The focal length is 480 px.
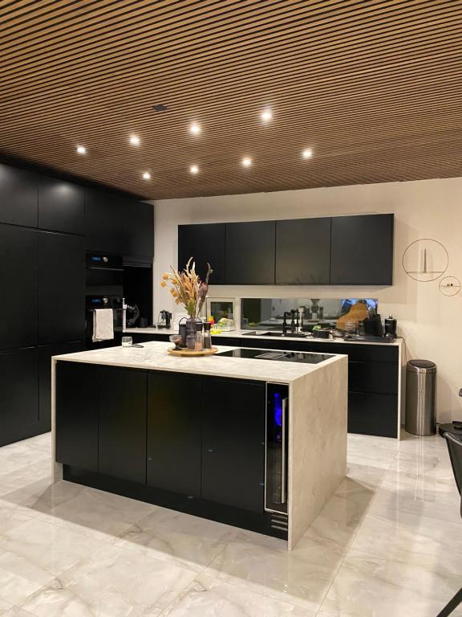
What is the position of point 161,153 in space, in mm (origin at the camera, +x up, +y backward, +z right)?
(1428, -4438, -642)

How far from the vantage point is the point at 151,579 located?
2369mm

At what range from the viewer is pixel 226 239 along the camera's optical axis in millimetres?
5961

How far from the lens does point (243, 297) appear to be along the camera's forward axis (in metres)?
6.28

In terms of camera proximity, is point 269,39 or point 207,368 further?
point 207,368

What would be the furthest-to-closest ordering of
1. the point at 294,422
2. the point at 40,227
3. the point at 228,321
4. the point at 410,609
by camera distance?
the point at 228,321, the point at 40,227, the point at 294,422, the point at 410,609

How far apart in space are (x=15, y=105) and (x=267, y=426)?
2778 millimetres

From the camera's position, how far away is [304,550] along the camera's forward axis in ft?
8.72

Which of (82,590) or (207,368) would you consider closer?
(82,590)

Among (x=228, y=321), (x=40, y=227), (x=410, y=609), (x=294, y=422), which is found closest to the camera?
(x=410, y=609)

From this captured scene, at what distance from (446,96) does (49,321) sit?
404 cm

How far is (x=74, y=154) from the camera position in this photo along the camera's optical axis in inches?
179

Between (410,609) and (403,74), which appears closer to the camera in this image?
(410,609)

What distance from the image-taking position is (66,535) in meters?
2.80

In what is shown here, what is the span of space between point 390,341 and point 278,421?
2.67 metres

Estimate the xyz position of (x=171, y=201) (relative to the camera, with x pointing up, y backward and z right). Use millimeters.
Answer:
(1473, -6602, -822)

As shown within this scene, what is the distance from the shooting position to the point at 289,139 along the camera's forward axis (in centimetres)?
398

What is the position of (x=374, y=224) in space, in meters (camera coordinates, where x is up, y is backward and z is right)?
(0.91, -5.23, 1.57)

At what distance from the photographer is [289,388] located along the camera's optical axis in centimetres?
266

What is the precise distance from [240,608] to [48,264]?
150 inches

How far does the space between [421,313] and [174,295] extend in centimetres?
308

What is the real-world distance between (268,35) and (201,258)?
383 centimetres

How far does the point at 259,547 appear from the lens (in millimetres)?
2686
